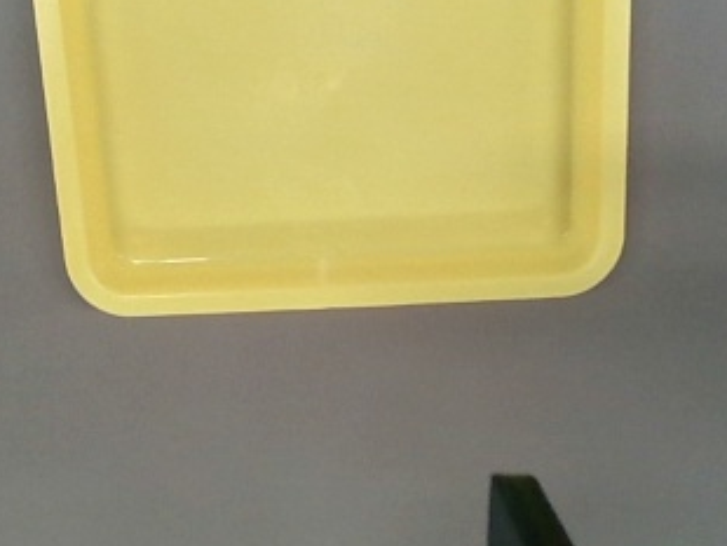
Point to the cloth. no cloth in this image
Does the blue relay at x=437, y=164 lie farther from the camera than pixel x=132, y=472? no blue relay in this image
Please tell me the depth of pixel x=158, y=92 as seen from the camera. about 21.0 inches
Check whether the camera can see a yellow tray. yes
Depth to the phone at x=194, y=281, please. not in frame
